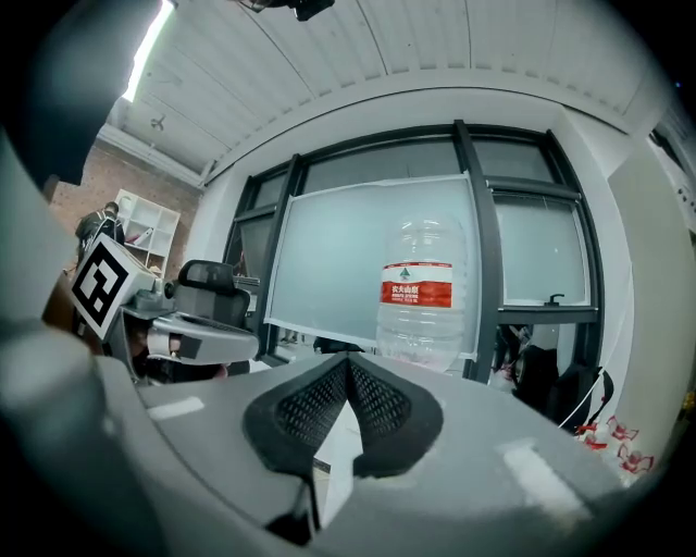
Input: does the bottle at (422, 294) exceed 73 cm in distance from the camera
1: No
2: Yes
Output: 1
Input: Please report the distance between the lens and the point at (420, 346).
1: 95 cm
2: 34 cm
3: 20 cm
4: 57 cm
Output: 2
Input: Depth difference? the point at (238, 162) vs. the point at (322, 341).
1: 48 cm
2: 32 cm
Output: 1
Input: Hey, which is nearer the camera, the point at (260, 318) or the point at (357, 314)?
1: the point at (357, 314)
2: the point at (260, 318)
Output: 1
Input: What is the direct line distance between the point at (275, 282) and the bottle at (422, 294)?
1: 136 cm
2: 40 cm
3: 74 cm
4: 250 cm
Output: 1
